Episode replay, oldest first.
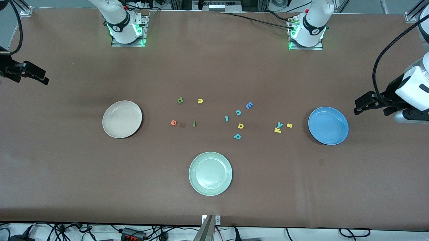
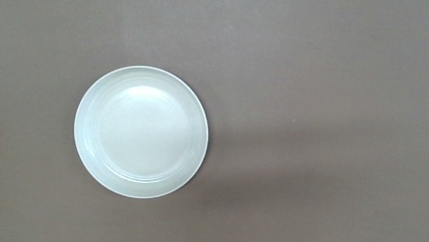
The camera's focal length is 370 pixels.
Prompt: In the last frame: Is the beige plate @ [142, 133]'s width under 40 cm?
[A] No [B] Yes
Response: [B]

